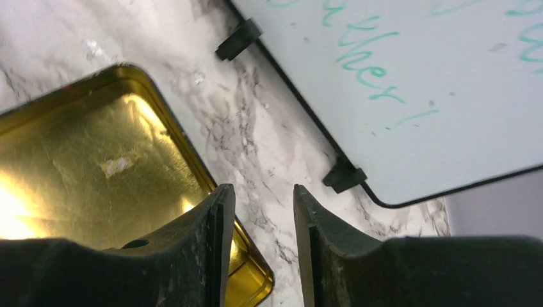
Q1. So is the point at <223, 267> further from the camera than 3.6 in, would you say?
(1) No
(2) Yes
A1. 2

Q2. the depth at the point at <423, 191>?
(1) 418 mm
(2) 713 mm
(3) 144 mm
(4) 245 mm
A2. 4

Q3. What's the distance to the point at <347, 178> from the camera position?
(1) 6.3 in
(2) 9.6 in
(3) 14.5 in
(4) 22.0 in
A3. 2

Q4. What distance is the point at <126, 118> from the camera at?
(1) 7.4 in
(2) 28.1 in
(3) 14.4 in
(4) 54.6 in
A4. 1

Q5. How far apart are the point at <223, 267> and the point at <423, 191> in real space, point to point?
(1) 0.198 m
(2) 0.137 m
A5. 1

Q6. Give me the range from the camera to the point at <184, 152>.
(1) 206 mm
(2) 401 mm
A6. 1

